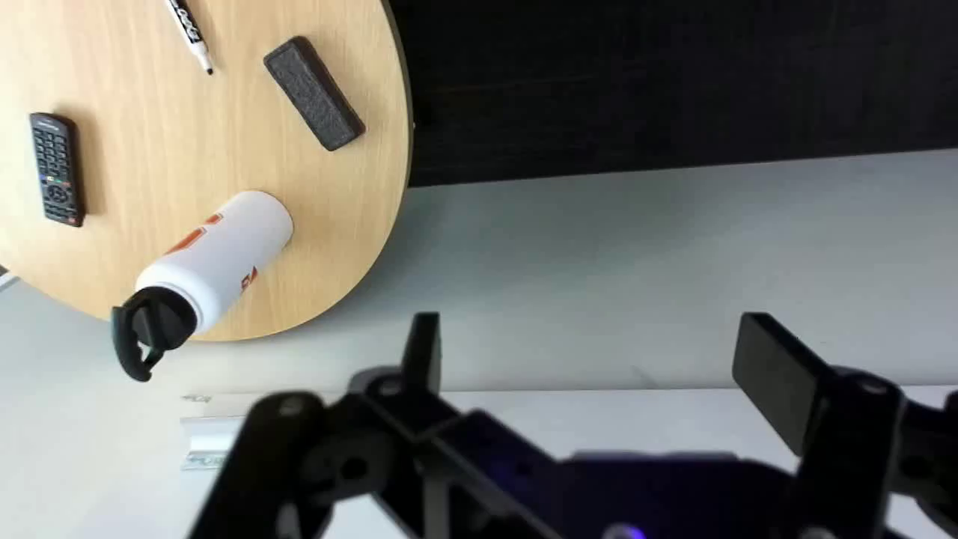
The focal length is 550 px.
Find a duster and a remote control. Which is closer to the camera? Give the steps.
Duster: pixel (314, 93), depth: about 62.4 cm
Remote control: pixel (55, 168), depth: about 74.5 cm
Depths: 62.4 < 74.5
Closer to the camera: duster
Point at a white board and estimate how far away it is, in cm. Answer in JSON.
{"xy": [584, 419], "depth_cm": 64.6}
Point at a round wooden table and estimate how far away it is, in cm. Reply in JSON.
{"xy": [195, 142], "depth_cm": 70.0}
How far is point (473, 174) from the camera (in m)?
1.502
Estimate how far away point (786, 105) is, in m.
1.345
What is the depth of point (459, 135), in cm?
145.9
